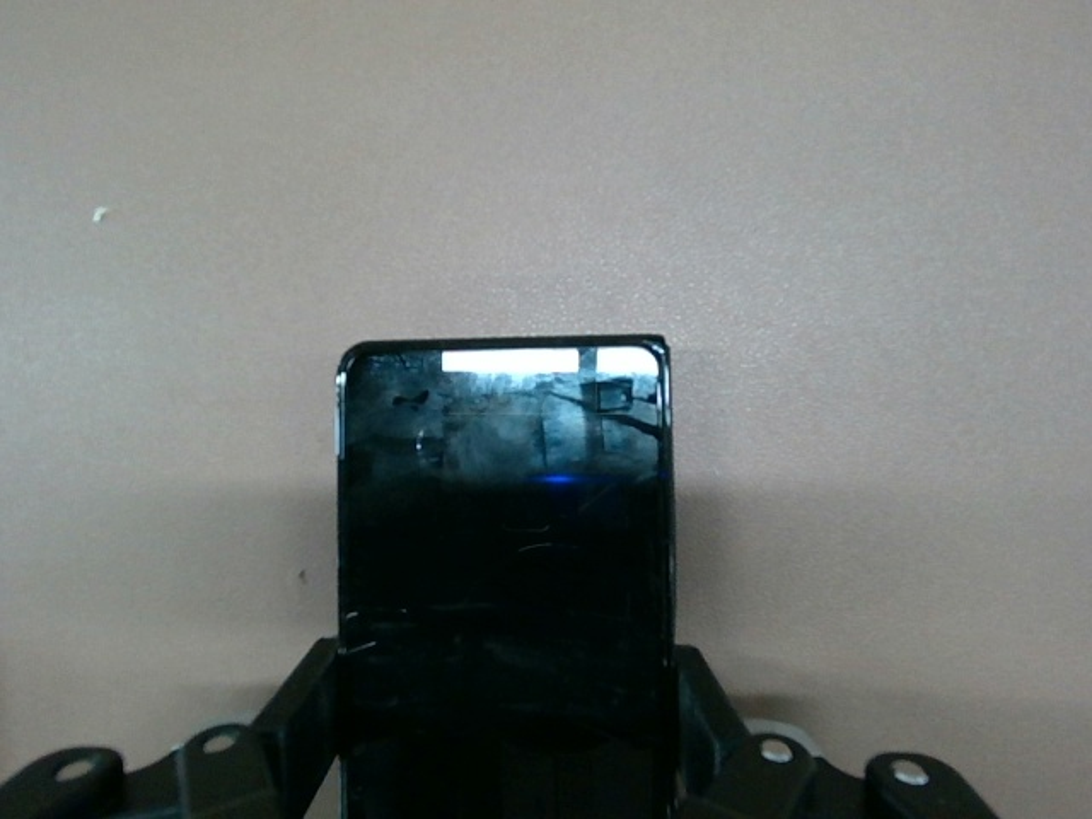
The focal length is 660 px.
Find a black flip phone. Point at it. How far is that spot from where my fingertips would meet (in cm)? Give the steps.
Where the fingertips would meet: at (509, 667), depth ~ 16.4 cm
Black flip phone: at (505, 528), depth ~ 13.9 cm
Ahead = object depth - fingertip depth = 13.9 - 16.4 = -2.5 cm
Right of the fingertips ~ 0.1 cm
Down from the fingertips ~ -3.9 cm
Distance = sqrt(ahead**2 + right**2 + down**2) = sqrt((-2.5)**2 + 0.1**2 + (-3.9)**2) = 4.6 cm
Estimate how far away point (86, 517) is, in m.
0.156
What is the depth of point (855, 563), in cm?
14.6
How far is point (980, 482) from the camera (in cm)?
14.5
